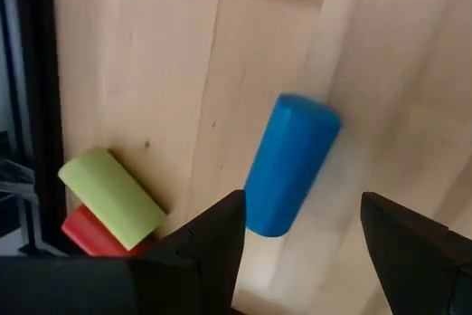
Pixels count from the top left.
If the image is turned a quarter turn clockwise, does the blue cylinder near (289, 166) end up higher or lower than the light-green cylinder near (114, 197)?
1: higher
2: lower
2: lower
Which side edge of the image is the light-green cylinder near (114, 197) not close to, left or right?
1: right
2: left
1: right
